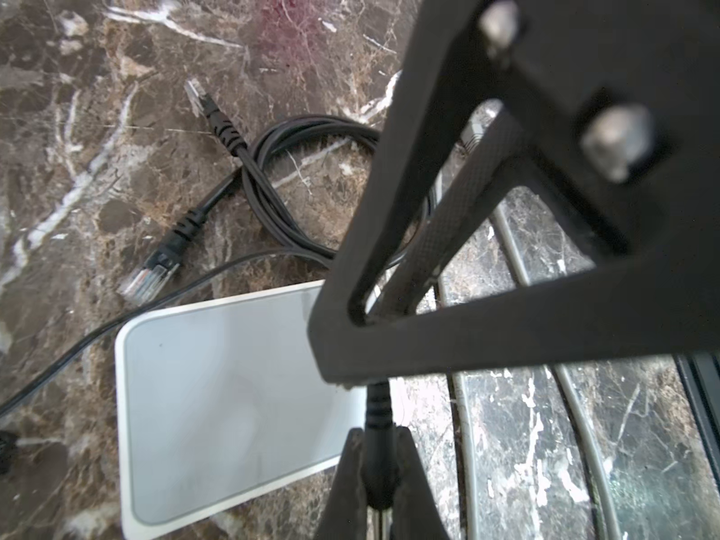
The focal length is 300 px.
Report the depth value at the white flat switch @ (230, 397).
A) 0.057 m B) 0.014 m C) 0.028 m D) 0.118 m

D

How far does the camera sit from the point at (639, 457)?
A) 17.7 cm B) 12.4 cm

A

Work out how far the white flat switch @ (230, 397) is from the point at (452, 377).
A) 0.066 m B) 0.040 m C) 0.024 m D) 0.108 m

D

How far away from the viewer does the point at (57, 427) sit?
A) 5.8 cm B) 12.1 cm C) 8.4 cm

B

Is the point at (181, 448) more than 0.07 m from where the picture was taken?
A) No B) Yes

B

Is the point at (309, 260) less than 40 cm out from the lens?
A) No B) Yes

B

